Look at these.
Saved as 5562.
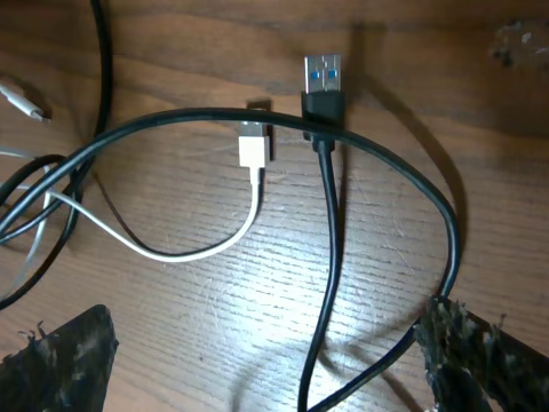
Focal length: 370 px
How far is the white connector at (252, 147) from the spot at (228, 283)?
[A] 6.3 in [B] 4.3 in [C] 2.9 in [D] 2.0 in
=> C
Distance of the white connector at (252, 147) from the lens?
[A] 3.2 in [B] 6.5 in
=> B
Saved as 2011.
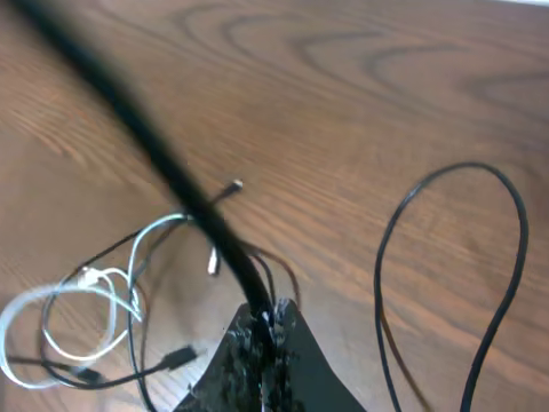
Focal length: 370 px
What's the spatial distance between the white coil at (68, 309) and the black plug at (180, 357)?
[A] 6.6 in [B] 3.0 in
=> A
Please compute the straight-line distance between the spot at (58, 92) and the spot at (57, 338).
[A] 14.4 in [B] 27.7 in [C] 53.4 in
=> A
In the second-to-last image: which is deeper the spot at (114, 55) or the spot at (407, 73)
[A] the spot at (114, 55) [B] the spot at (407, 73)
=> A
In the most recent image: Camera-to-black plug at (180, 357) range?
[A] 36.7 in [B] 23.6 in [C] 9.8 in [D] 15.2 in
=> D
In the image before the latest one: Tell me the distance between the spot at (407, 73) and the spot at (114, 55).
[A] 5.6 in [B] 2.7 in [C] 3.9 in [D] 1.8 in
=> A
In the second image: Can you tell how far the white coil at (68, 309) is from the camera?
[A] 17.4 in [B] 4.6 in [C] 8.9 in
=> A
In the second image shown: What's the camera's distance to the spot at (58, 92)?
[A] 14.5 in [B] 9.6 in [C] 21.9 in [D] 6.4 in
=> C
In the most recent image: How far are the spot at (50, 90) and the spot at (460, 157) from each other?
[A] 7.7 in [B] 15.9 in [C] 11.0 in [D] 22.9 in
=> D
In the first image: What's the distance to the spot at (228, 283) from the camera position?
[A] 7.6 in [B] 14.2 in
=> A
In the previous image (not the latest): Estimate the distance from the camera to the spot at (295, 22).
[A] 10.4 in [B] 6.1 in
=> B
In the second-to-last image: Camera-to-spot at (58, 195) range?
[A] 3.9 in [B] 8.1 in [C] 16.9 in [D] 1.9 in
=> B
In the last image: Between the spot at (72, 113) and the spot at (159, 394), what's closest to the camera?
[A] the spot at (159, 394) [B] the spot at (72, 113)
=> A
